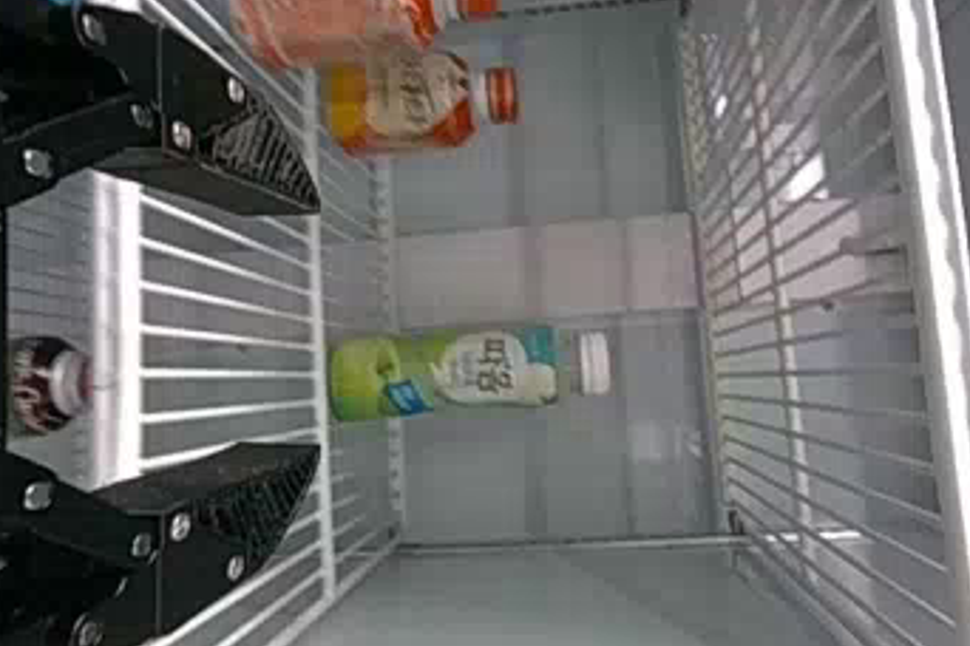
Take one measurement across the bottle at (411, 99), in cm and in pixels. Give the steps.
Real size ≈ 13.0 cm
Opposite edges: (324, 107), (516, 91)
Size in the image = √((516 - 324)² + (107 - 91)²) = 193 px
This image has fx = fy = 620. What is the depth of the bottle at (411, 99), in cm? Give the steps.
Depth = focal length · real size / size in the image = 620 · 13.0 / 193 = 41.8 cm
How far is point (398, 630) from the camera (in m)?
0.345
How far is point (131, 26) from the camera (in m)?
0.112
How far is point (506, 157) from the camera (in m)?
0.566
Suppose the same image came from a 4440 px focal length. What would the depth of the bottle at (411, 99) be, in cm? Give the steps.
Depth = focal length · real size / size in the image = 4440 · 13.0 / 193 = 299.1 cm
